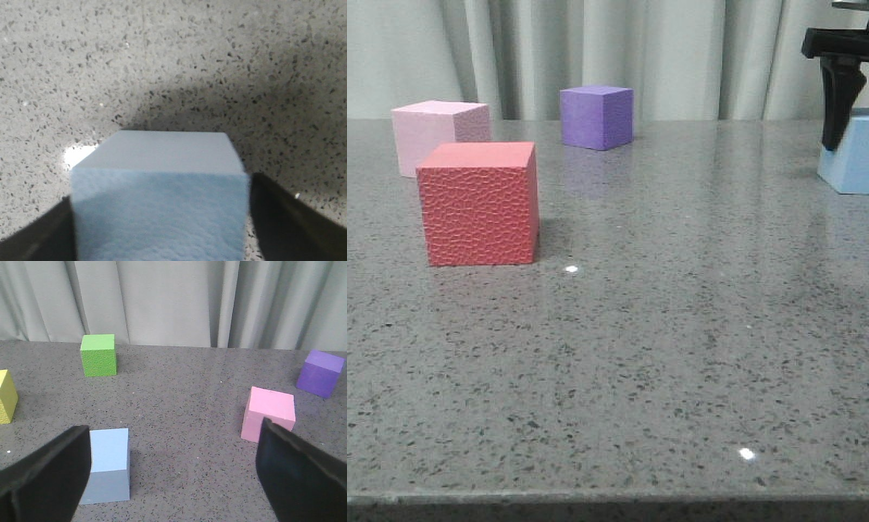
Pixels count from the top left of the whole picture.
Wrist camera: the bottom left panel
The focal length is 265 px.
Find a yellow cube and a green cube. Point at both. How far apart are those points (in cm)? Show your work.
Yellow cube: pixel (6, 395), depth ≈ 41.2 cm
Green cube: pixel (99, 355), depth ≈ 49.8 cm
Offset across the image ≈ 13.7 cm
Depth offset = 49.8 − 41.2 = 8.6 cm
Distance = √(offset across the image² + depth offset²) = √(13.7² + 8.6²) = 16.2 cm
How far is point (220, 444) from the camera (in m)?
0.399
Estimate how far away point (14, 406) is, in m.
0.439
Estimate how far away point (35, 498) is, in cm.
6.8
